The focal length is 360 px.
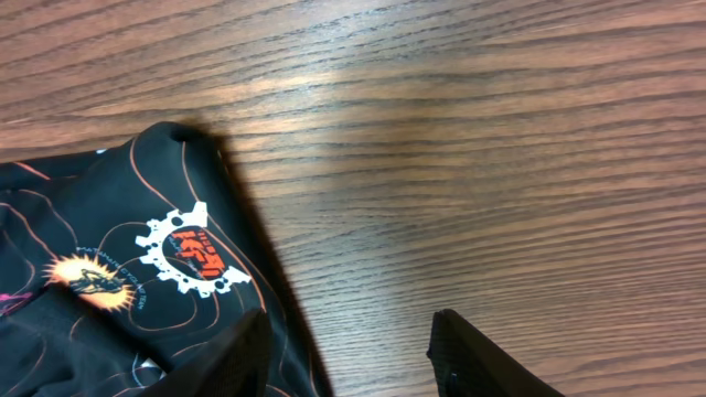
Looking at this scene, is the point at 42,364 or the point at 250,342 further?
the point at 42,364

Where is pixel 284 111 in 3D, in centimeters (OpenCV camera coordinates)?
(-2.8, -3.7, 15.5)

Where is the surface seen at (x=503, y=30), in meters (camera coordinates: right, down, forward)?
(0.061, -0.066, 0.140)

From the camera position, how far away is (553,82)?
145 millimetres

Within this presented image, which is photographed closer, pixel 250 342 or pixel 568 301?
pixel 250 342

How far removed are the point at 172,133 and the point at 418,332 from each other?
0.494ft

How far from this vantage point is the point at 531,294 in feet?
0.578

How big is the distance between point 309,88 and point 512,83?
0.084 metres

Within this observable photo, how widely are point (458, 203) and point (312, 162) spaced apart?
69 mm

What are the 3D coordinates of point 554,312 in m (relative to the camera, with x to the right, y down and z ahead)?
(0.103, 0.058, 0.179)

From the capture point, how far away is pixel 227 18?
0.473 ft

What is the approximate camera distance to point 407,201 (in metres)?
0.164

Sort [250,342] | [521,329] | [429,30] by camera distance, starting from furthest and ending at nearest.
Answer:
[521,329], [429,30], [250,342]

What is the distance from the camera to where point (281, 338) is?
0.179 metres

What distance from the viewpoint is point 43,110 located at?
0.526ft

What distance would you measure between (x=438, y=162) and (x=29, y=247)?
0.637 feet

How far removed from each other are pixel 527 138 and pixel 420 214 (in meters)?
0.056

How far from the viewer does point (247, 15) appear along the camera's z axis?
143 millimetres

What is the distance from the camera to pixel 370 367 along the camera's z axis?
0.196 m

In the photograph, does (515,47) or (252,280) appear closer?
(515,47)

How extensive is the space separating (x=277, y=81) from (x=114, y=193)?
0.085 metres

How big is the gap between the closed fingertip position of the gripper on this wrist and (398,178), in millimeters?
82

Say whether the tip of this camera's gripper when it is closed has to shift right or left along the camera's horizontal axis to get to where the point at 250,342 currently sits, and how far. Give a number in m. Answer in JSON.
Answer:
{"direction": "left", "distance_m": 0.022}

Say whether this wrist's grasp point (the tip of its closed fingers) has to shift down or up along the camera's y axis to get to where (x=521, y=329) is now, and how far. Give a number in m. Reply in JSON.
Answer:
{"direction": "down", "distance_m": 0.033}

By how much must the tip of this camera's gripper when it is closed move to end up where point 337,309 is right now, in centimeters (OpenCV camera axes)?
(-0.6, 2.3, 9.0)

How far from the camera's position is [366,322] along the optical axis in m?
0.186

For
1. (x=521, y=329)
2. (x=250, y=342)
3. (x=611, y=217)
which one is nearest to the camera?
(x=250, y=342)
